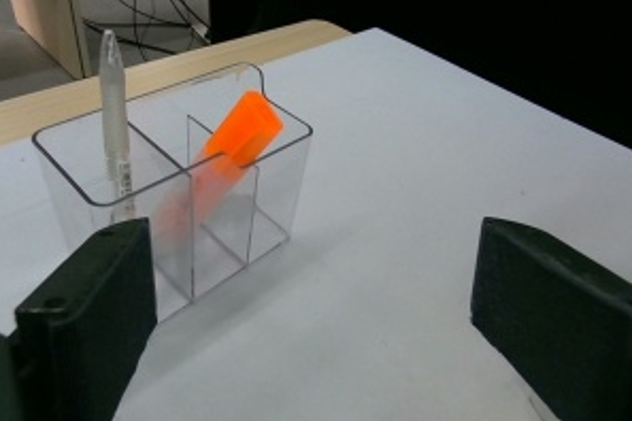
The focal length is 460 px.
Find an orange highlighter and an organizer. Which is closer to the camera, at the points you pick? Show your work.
Orange highlighter: at (250, 128), depth: about 21.5 cm
Organizer: at (205, 247), depth: about 24.0 cm
Depths: 21.5 < 24.0
Answer: orange highlighter
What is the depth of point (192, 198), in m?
0.207
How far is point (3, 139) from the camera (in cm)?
38.8
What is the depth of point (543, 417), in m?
0.240
